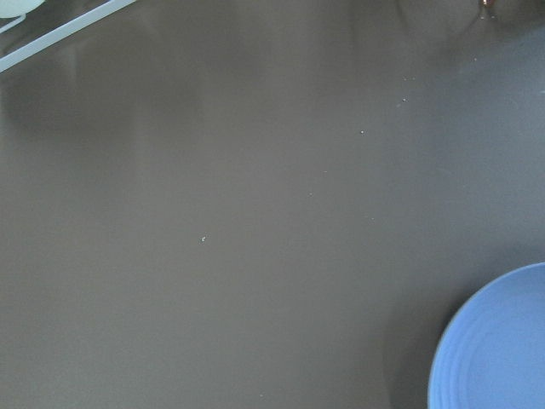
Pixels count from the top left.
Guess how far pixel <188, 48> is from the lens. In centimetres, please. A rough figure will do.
36 centimetres.
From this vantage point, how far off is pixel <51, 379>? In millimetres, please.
343 millimetres.
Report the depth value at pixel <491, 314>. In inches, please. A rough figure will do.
14 inches.
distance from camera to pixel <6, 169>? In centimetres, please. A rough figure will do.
35 centimetres.
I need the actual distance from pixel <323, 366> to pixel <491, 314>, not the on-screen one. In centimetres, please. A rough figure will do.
15 centimetres.
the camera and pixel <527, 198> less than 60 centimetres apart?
Yep.
